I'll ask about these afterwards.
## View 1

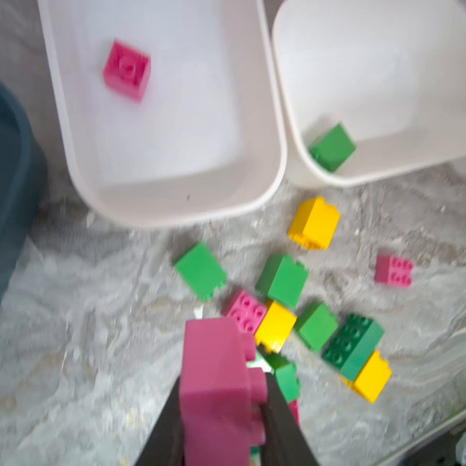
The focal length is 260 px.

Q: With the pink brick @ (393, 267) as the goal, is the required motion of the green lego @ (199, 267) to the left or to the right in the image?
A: Right
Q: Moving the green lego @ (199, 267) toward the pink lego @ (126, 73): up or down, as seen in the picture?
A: Up
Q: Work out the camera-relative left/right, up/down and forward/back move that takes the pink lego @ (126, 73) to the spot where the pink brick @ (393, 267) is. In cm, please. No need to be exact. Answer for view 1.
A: Right 28 cm, down 16 cm and forward 8 cm
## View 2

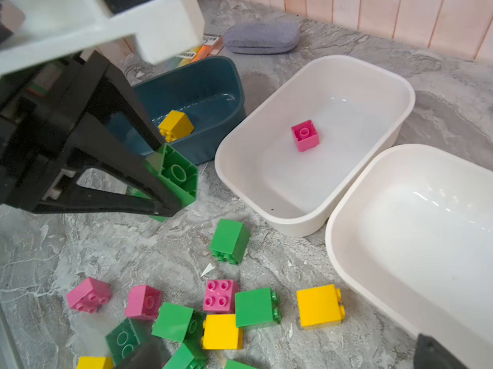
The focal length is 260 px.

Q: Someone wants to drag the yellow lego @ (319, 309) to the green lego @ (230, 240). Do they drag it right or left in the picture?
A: Left
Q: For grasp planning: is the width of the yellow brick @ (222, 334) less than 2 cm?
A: Nope
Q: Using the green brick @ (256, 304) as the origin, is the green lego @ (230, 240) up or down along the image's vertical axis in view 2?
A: Up
